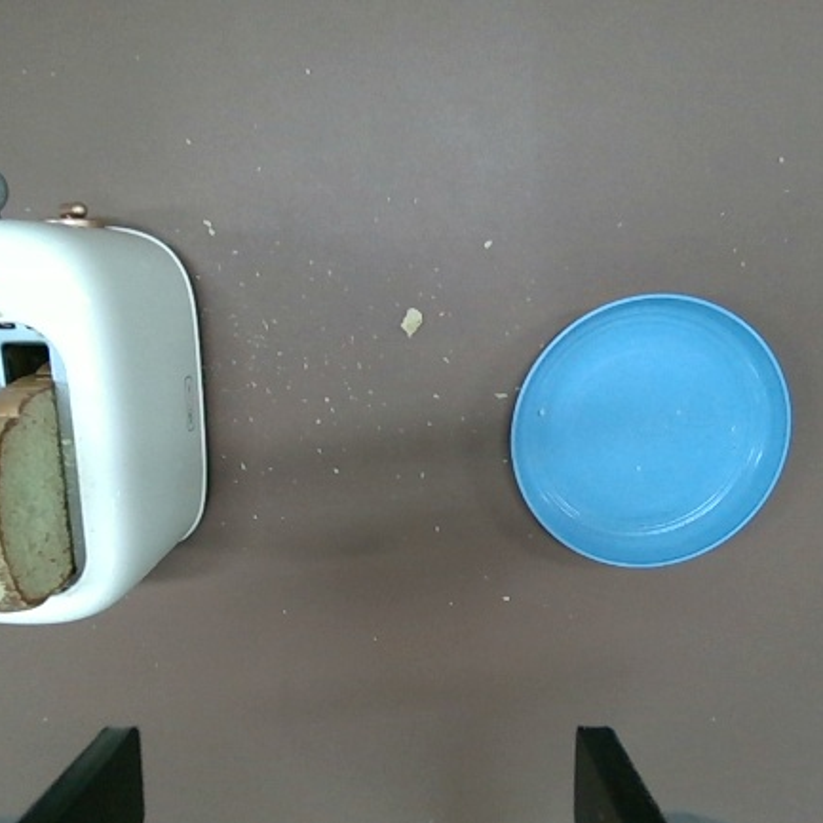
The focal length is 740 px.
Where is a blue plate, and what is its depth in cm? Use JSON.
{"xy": [652, 413], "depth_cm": 53.7}
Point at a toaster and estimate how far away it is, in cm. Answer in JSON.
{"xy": [73, 295], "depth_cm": 37.4}
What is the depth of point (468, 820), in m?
0.633
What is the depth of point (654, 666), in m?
0.593
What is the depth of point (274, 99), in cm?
49.3
